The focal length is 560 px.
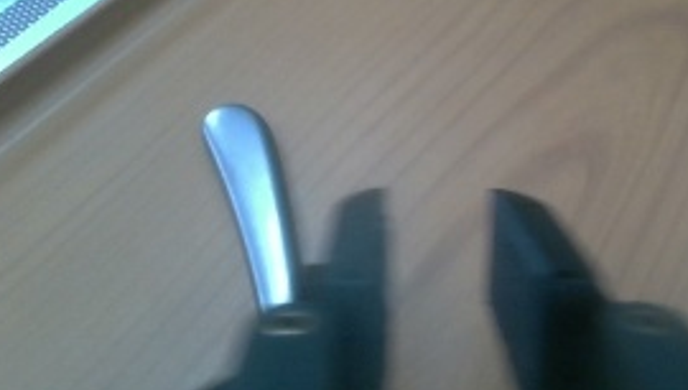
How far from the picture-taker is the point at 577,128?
168mm

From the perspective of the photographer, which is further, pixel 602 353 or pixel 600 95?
pixel 600 95

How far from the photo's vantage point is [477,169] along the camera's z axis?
161mm

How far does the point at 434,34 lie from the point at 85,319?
134 millimetres

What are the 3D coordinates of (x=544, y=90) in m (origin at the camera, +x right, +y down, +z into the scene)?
(0.065, -0.034, 0.174)

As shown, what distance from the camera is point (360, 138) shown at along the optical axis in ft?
0.541

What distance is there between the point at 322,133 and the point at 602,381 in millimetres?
112

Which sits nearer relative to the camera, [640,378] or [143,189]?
[640,378]

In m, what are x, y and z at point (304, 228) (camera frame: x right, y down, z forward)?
(-0.010, 0.009, 0.152)

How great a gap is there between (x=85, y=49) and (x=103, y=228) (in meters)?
0.058

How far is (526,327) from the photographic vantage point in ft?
0.279

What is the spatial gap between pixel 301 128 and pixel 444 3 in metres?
0.071

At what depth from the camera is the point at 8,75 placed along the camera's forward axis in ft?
0.524

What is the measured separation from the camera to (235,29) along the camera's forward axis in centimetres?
18.2

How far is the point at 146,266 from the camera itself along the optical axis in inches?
5.77

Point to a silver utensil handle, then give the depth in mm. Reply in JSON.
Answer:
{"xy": [248, 195], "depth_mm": 153}

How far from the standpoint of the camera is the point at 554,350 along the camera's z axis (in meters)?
0.079

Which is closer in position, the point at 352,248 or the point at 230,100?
the point at 352,248
